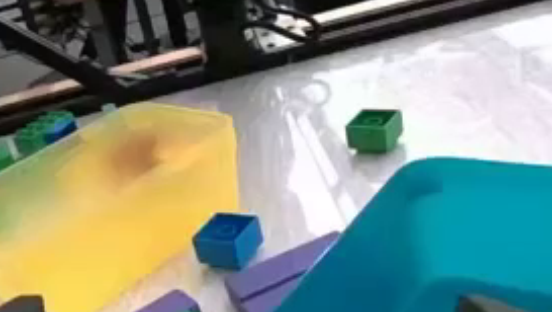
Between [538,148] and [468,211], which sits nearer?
[468,211]

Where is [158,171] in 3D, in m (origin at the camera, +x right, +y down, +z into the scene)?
(-0.073, 0.010, 0.405)

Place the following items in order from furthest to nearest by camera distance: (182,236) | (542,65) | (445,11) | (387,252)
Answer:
(445,11) > (542,65) > (182,236) > (387,252)

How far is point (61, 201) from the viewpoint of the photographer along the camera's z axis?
1.572ft

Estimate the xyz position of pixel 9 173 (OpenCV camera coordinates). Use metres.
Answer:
(-0.189, 0.012, 0.448)

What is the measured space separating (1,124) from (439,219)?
1.829 ft

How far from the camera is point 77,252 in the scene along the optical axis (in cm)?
37.0

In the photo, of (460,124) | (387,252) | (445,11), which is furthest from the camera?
(445,11)

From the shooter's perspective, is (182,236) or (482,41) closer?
(182,236)

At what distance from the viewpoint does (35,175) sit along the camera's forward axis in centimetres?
46.4

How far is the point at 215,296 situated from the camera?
386 mm

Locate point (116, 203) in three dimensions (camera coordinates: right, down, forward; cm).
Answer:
(-9.5, 2.8, 38.0)

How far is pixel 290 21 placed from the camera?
801mm

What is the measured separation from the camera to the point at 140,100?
74.9cm

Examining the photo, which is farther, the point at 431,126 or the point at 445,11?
the point at 445,11

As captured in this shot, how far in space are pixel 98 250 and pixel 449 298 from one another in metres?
0.197

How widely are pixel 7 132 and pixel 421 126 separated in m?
0.469

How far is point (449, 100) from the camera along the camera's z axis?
58.0 centimetres

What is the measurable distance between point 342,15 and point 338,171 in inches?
14.94

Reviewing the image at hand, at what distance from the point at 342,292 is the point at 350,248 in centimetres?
2.1

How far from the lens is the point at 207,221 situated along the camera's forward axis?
16.35 inches

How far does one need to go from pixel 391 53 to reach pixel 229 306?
0.408 m

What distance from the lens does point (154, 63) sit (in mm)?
820
